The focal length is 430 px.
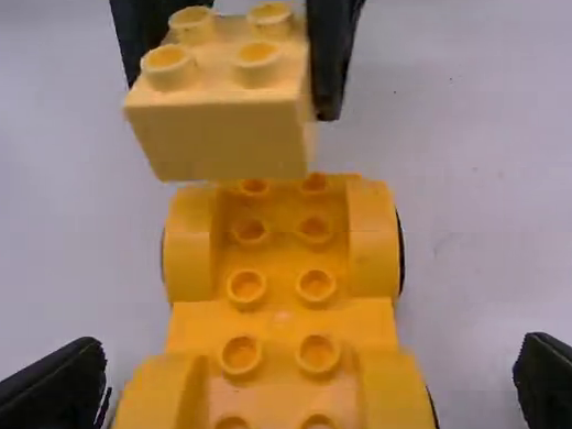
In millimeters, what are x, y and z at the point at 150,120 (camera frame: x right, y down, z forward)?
(-25, -17, 80)

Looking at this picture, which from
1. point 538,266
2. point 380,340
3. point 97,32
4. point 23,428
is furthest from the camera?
point 97,32

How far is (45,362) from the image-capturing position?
81mm

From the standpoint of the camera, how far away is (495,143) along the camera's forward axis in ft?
0.535

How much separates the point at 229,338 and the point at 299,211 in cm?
3.8

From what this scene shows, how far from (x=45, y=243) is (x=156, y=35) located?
90mm

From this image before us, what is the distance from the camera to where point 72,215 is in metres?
0.156

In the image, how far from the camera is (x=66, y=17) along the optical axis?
0.851 feet

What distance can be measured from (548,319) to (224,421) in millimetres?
91

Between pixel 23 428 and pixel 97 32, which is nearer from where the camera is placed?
pixel 23 428

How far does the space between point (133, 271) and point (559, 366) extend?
0.116 meters

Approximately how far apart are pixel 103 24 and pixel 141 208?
0.502 feet

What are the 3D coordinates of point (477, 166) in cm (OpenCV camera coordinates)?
(7.1, -1.8, 15.6)

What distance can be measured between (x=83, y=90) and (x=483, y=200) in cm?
18.4

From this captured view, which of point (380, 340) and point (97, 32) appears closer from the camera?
point (380, 340)

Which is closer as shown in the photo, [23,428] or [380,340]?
[23,428]

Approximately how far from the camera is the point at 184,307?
10.5 centimetres

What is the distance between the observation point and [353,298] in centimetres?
10.1

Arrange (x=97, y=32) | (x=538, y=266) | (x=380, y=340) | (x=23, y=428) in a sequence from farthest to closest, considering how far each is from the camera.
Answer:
(x=97, y=32) → (x=538, y=266) → (x=380, y=340) → (x=23, y=428)

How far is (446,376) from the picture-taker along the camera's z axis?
109 mm

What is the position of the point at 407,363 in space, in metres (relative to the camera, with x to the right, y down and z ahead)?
(0.024, 0.029, 0.084)

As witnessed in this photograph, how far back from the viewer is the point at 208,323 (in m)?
0.101

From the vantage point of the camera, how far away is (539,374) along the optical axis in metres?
0.084
